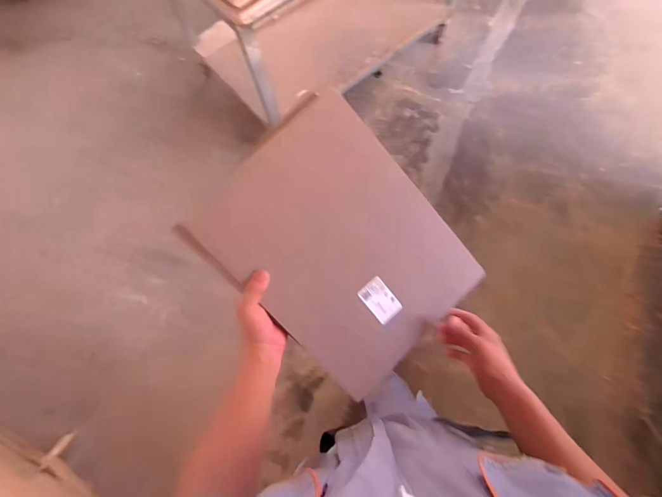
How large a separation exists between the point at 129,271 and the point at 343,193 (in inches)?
66.01

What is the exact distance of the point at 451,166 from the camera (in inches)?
71.82

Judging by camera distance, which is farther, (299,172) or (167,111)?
(167,111)

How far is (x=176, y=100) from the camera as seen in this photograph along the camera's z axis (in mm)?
2453

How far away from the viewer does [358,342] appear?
21.32 inches

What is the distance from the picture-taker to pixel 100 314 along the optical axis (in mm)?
1857

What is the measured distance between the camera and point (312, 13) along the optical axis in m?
1.952

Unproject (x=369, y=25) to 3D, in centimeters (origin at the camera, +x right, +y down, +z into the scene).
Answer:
(20.6, -117.5, 194.1)

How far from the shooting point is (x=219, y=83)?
240.8cm

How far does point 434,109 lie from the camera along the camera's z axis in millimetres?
2097

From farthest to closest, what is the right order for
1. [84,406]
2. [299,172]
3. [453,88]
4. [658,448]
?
[453,88] → [84,406] → [658,448] → [299,172]

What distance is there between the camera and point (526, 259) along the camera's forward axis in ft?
4.806

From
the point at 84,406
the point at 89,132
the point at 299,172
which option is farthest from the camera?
the point at 89,132

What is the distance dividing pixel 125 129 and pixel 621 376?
2.818 m

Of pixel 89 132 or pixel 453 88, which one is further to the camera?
pixel 89 132

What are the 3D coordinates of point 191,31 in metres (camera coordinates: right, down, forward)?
(-0.863, -1.340, 2.273)

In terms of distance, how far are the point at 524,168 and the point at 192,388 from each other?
1.953 metres

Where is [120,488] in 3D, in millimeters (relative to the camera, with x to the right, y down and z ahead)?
(-1034, 1181, 1813)

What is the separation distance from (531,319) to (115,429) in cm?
199.3

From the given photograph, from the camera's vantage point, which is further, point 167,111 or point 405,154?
point 167,111

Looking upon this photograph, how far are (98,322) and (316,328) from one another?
1.754 m

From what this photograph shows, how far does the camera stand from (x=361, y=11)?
1.870 m

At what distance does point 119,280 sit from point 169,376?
54.3cm
